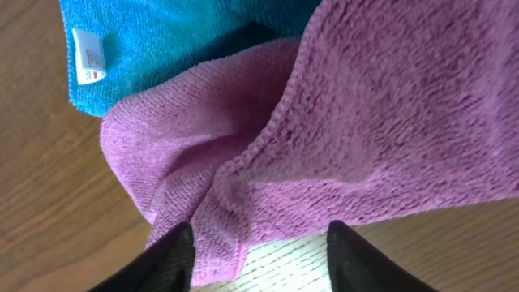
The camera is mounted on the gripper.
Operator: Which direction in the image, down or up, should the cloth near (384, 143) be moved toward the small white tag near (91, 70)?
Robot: Up
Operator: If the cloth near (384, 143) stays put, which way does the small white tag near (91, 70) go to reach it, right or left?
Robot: Right
